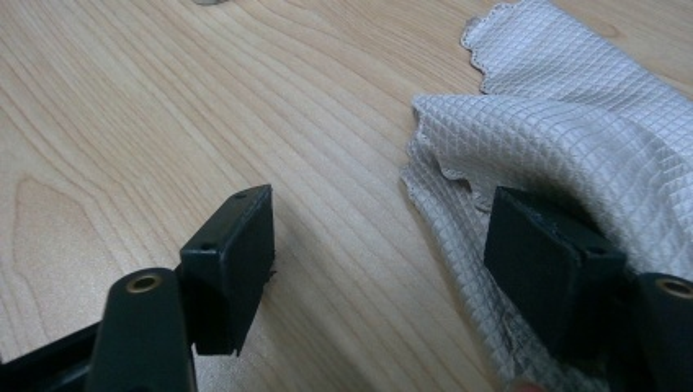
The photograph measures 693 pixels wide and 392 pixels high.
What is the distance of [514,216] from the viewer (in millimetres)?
80

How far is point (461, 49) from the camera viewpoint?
152 millimetres

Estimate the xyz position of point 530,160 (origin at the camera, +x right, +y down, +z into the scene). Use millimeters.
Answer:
(42, -8, 81)

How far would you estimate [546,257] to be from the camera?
0.069 metres

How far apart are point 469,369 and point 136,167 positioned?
12.1 centimetres

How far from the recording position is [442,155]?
3.95 inches

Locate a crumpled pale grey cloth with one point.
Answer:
(574, 123)

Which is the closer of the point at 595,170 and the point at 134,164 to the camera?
the point at 595,170

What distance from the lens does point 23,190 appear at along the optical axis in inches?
4.56

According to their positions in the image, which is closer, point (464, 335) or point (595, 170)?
point (595, 170)

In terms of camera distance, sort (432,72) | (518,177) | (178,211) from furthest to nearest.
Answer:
(432,72)
(178,211)
(518,177)

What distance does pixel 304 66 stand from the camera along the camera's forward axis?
0.480 feet

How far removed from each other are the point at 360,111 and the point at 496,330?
8.6 cm

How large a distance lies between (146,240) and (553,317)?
4.27 inches

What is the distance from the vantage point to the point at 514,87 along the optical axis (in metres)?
0.128

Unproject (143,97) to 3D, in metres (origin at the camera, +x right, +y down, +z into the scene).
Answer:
(-0.079, -0.038, 0.137)

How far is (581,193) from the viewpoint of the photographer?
0.074m

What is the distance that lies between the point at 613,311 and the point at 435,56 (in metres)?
0.119
